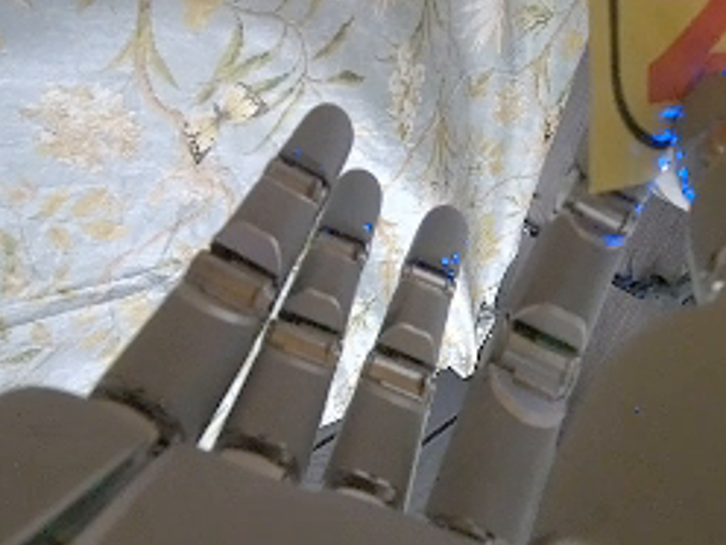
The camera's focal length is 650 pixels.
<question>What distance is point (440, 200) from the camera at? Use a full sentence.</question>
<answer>Point (440, 200) has a depth from the camera of 914 millimeters.</answer>
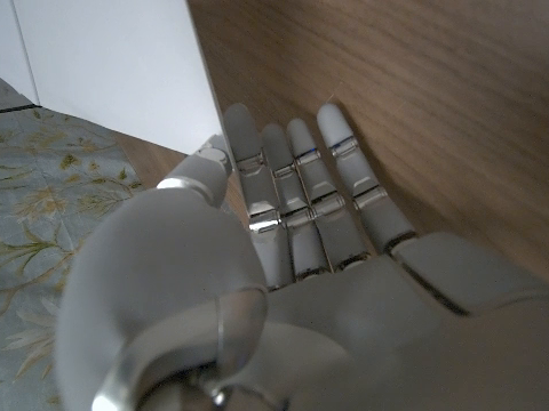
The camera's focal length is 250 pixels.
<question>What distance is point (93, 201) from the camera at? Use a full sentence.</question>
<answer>Point (93, 201) has a depth from the camera of 593 millimeters.</answer>
